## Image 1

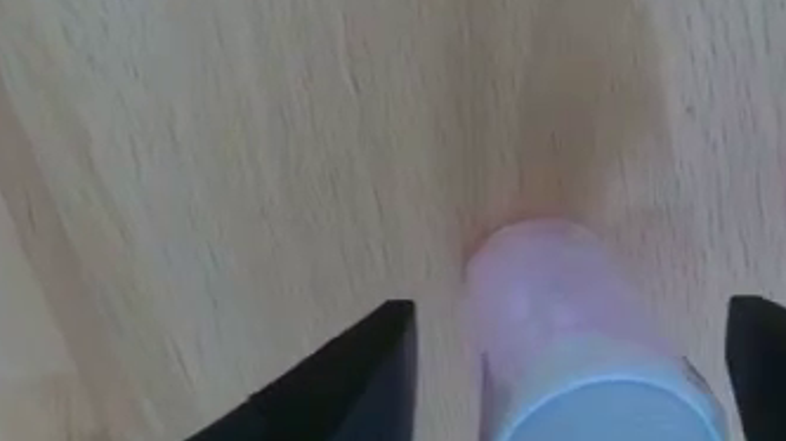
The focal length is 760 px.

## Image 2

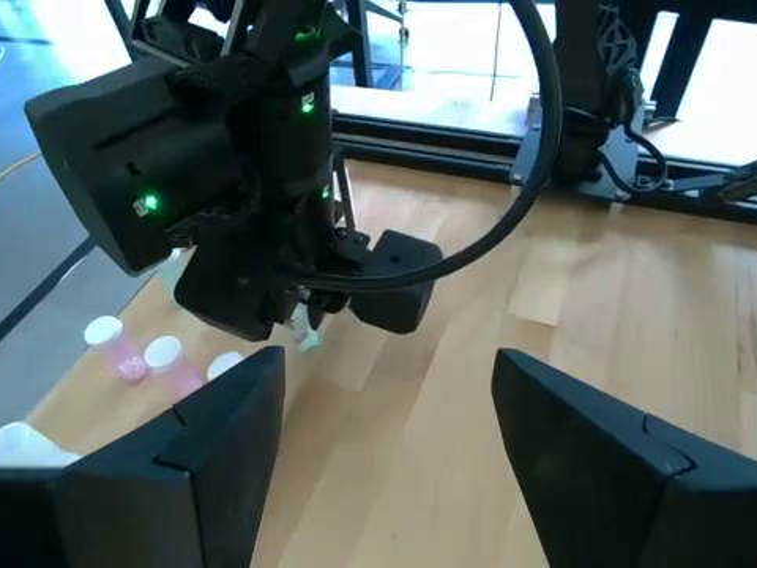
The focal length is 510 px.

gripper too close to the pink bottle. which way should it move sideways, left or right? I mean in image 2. Right
